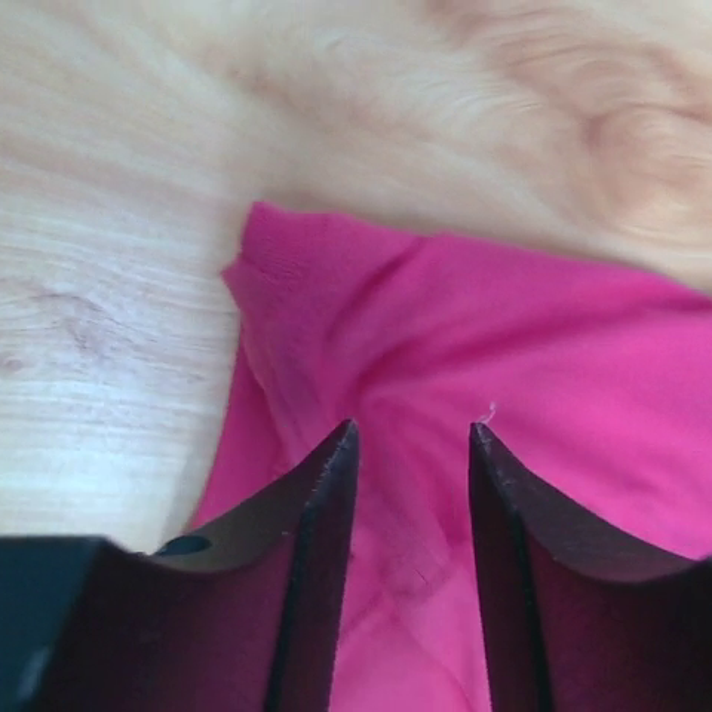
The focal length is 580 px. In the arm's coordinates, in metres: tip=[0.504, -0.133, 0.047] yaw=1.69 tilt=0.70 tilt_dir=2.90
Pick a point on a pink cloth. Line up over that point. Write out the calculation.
Pink cloth: at (711, 426)
Where the gripper would land: (386, 408)
Error right in the image ~ 0.124 m
Error up in the image ~ -0.017 m
Image right, in the arm's axes = (cos(yaw), sin(yaw)) = (cos(1.69), sin(1.69)) = (-0.119, 0.993)
Image up, in the arm's axes = (-sin(yaw), cos(yaw)) = (-0.993, -0.119)
Move = error right * image right + error up * image up = 0.124 * (-0.119, 0.993) + (-0.017) * (-0.993, -0.119) = (0.002, 0.125) m
New position = tip + move = (0.504, -0.133) + (0.002, 0.125) = (0.506, -0.008) m
Distance to move = sqrt(0.002**2 + 0.125**2) = 0.125 m
Lined up to begin with (within 0.02 m)? 0.125 >= 0.02, so no
